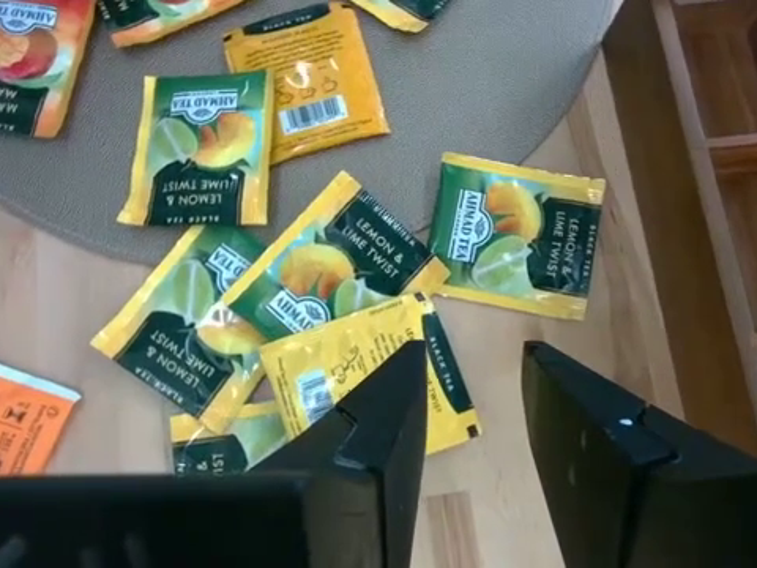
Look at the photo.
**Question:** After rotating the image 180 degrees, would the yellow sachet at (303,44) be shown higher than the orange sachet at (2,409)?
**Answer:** No.

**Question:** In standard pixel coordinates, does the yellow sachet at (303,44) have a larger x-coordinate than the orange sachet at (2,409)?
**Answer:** Yes.

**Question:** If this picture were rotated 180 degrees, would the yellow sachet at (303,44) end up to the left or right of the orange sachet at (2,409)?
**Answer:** Left.

